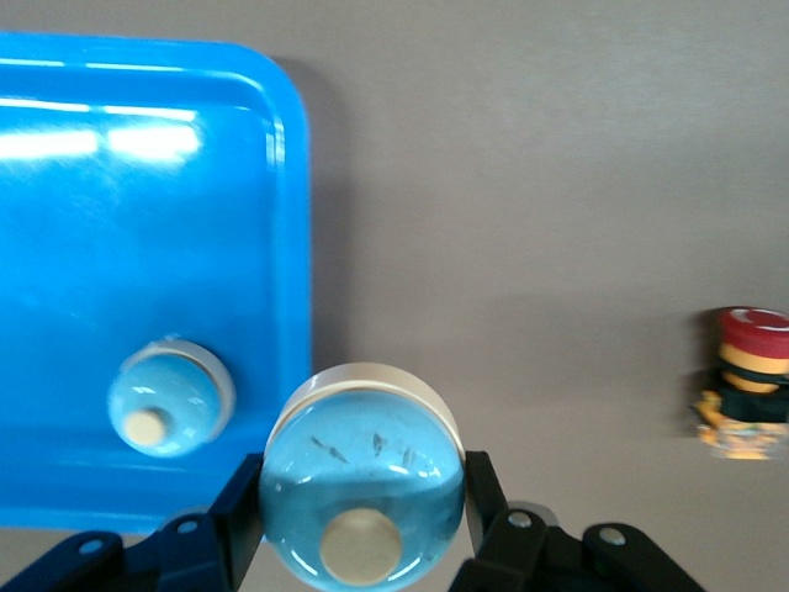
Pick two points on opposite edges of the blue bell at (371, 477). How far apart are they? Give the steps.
True span ≈ 5.6 cm
Edge pixels: (260, 477), (464, 477)
Span in the image = 464 - 260 = 204 px
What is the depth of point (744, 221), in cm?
24.5
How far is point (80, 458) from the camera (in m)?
0.30
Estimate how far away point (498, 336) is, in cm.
26.8
